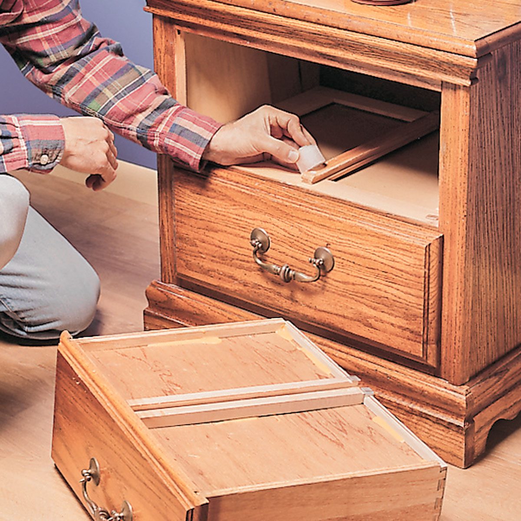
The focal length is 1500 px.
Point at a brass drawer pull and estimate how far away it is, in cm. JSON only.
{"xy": [285, 270], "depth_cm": 228.1}
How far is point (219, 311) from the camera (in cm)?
241.9
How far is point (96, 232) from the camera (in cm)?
295.0
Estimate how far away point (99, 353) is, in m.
2.111
